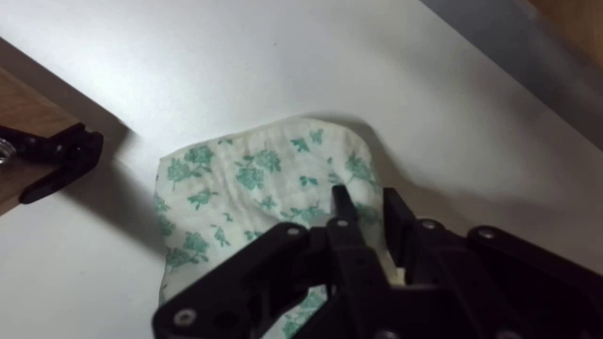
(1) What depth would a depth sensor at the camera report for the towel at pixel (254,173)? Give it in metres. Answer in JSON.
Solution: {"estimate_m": 0.175}
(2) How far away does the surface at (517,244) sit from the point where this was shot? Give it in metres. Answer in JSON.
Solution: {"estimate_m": 0.116}
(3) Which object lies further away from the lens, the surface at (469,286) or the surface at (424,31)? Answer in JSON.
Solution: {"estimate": "surface at (424,31)"}
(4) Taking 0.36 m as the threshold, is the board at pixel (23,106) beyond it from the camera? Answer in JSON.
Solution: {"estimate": false}
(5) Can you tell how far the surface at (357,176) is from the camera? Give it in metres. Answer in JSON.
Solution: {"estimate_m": 0.166}
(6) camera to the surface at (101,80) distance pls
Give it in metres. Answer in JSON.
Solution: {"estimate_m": 0.180}
